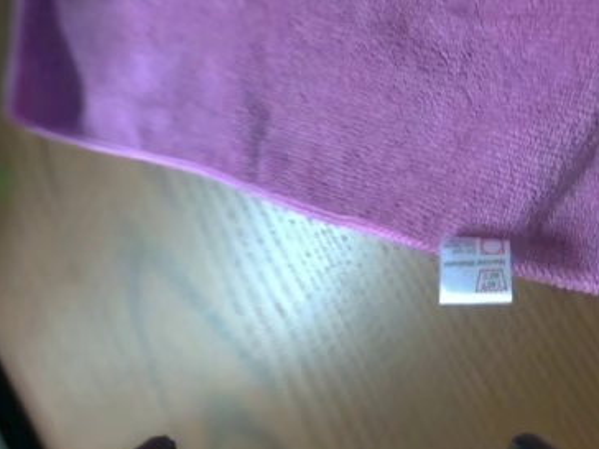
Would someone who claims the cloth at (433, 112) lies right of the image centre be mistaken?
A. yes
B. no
B

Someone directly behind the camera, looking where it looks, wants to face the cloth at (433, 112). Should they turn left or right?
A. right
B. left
A

